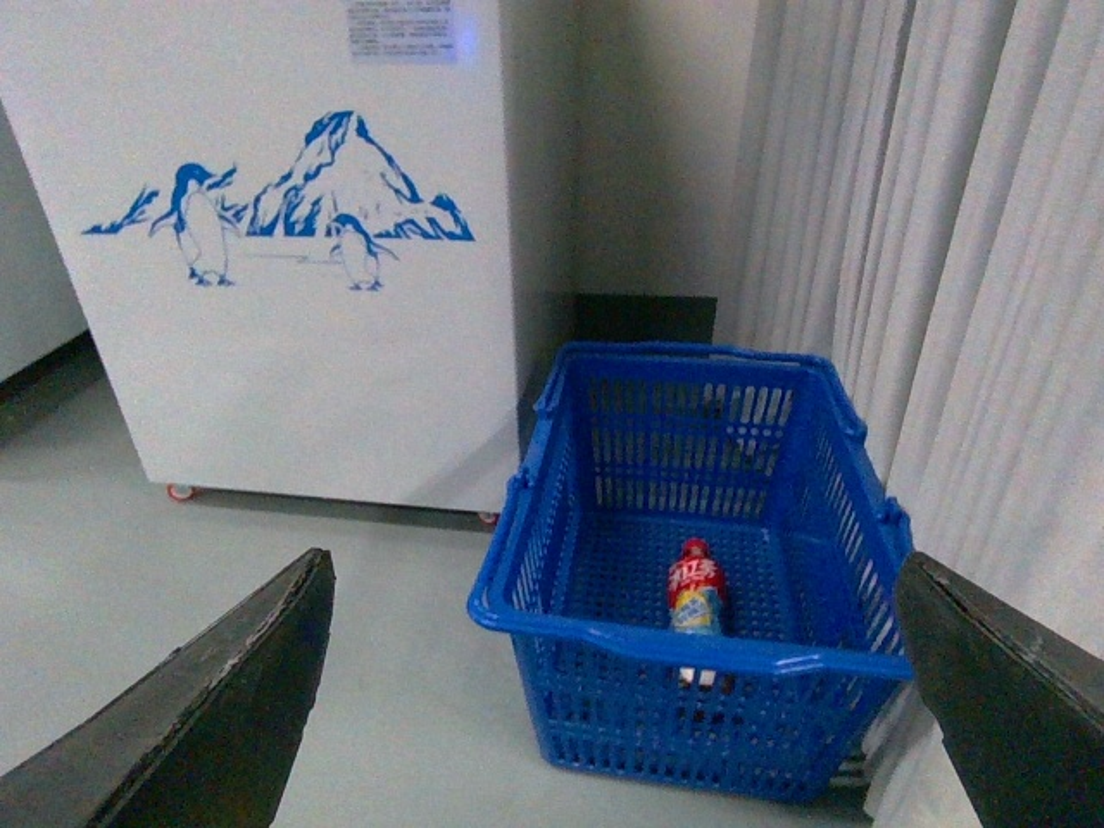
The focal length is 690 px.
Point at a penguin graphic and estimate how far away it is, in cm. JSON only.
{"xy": [197, 219], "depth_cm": 69.2}
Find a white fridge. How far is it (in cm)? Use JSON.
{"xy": [307, 197], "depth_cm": 66.6}
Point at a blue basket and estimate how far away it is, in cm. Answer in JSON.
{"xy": [664, 444], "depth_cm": 84.1}
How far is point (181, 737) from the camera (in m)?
0.066
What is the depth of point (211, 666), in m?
0.074
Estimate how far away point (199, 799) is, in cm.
7.0
